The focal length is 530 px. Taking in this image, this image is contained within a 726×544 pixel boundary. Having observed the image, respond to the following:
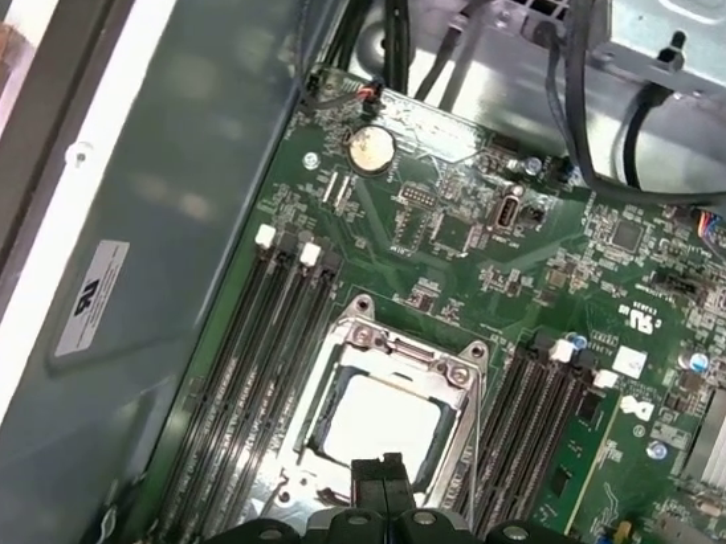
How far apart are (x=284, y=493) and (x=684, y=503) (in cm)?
18.1

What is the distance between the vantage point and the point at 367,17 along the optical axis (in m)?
0.257

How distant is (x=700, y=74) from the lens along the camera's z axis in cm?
16.0

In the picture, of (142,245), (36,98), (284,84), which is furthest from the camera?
(284,84)

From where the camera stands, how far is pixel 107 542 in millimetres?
225

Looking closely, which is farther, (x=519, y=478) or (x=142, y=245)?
(x=519, y=478)

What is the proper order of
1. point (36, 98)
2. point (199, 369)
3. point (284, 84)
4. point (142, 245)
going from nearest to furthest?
point (36, 98), point (142, 245), point (284, 84), point (199, 369)

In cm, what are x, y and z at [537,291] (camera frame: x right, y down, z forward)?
(7.9, 0.9, 24.0)

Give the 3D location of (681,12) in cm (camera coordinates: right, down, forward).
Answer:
(9.6, -7.9, 16.0)

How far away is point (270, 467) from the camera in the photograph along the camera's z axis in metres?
0.234

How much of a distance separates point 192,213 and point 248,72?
0.049 metres

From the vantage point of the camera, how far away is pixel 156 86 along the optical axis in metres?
0.112

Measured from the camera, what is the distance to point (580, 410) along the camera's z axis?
22.8 centimetres

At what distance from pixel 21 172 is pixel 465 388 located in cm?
19.1

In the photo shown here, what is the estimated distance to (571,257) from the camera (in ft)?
0.790

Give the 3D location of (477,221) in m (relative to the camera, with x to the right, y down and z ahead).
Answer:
(0.052, -0.023, 0.240)

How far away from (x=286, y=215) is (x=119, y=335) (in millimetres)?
104

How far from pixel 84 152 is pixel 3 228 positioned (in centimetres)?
1.9

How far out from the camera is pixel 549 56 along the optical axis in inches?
9.87

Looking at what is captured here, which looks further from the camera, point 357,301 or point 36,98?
point 357,301

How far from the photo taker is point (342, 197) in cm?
23.9

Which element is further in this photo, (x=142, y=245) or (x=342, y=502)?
(x=342, y=502)

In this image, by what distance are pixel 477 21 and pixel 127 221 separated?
0.203m
